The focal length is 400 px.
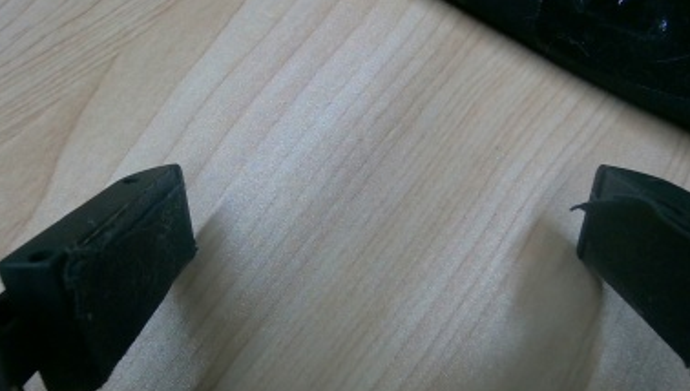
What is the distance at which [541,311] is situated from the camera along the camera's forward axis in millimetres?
91

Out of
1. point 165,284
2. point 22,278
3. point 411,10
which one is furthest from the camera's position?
point 411,10

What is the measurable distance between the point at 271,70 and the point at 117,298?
7.6cm

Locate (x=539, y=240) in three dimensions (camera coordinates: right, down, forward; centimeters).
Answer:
(4.8, 1.1, 9.7)

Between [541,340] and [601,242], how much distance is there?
0.027 meters

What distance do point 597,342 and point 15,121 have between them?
160 millimetres

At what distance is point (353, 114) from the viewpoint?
11.0 centimetres

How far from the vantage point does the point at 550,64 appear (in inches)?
4.53

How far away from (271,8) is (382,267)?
88 mm

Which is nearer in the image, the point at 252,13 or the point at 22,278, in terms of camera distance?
the point at 22,278

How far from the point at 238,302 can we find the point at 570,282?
0.258ft

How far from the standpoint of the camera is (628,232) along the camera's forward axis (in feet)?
0.233

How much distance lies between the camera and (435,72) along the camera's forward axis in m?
0.115

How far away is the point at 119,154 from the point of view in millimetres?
107

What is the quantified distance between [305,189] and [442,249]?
3.8 cm

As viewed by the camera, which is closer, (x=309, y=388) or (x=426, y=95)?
(x=309, y=388)

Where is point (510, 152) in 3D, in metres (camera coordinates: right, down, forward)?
(0.045, -0.012, 0.105)

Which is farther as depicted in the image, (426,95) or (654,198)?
(426,95)

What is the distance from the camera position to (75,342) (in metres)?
0.057

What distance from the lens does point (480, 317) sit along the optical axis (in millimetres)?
91

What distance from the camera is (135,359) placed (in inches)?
3.51

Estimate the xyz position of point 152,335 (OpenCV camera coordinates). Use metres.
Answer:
(-0.043, 0.031, 0.091)

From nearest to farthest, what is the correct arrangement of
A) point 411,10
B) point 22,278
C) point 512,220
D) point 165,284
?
point 22,278 → point 165,284 → point 512,220 → point 411,10
